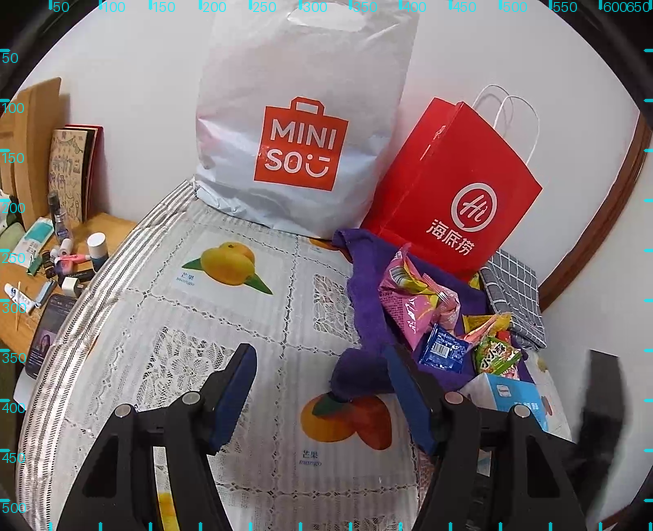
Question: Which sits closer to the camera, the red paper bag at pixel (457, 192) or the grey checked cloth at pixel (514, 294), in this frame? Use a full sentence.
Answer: Between the red paper bag at pixel (457, 192) and the grey checked cloth at pixel (514, 294), the one that comes first in depth is the red paper bag.

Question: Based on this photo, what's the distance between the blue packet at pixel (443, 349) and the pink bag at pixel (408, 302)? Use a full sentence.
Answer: The estimated distance from the pink bag at pixel (408, 302) to the blue packet at pixel (443, 349) is 0.074 metres.

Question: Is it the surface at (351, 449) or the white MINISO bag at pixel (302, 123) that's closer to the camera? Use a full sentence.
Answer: Comparing the surface at (351, 449) and the white MINISO bag at pixel (302, 123), the smaller distance from the camera belongs to the surface at (351, 449).

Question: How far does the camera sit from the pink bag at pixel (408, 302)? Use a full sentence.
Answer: Along the camera's viewing axis, the pink bag at pixel (408, 302) is 0.234 metres out.

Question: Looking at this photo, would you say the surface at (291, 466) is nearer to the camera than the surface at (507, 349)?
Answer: Yes.

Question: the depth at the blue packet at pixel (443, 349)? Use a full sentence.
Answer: The blue packet at pixel (443, 349) is at a depth of 0.246 metres.

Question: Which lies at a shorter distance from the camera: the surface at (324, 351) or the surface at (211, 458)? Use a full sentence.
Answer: Comparing the surface at (324, 351) with the surface at (211, 458), the nearer to the camera is the surface at (211, 458).

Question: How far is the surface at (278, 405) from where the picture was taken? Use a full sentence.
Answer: The scene depth at the surface at (278, 405) is 0.163 metres.

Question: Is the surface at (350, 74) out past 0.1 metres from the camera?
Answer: Yes.

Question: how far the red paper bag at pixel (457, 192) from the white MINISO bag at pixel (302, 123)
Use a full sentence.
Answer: A string stretched from the red paper bag at pixel (457, 192) to the white MINISO bag at pixel (302, 123) would measure 0.234 metres.

